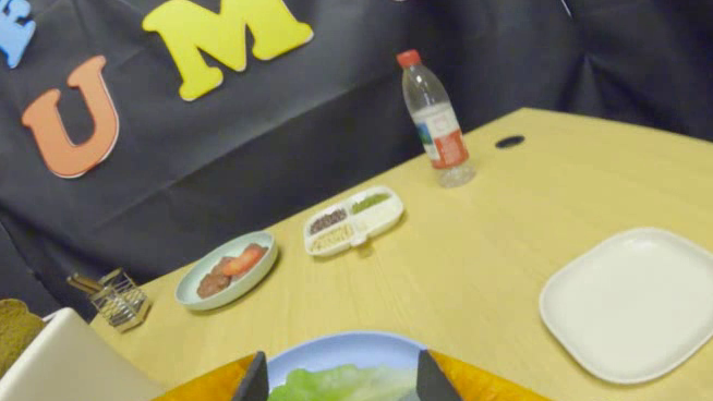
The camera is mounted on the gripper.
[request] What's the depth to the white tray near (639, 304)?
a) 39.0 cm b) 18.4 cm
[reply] b)
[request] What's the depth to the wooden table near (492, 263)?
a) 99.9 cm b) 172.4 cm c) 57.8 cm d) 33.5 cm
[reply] d)
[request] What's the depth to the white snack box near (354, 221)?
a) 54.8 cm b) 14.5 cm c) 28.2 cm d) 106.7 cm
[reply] a)
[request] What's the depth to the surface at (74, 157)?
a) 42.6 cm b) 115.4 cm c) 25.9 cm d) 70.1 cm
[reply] d)
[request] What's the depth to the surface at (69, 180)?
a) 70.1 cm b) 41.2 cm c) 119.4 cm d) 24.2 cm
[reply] a)
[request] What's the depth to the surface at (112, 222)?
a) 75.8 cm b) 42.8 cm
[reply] a)
